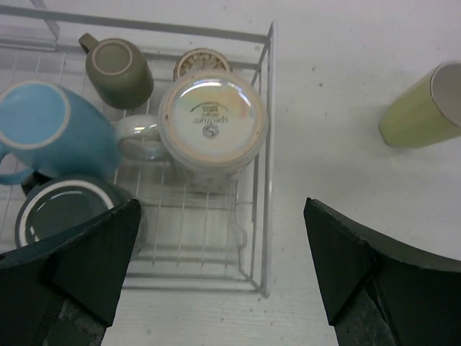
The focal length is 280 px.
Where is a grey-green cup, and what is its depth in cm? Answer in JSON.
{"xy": [119, 73], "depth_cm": 27.8}
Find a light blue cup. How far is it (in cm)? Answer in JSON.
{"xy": [52, 129], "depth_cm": 21.1}
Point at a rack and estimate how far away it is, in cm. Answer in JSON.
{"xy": [209, 241], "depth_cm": 35.2}
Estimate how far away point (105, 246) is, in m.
0.123
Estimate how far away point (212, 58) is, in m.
0.310
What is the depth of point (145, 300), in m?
0.329
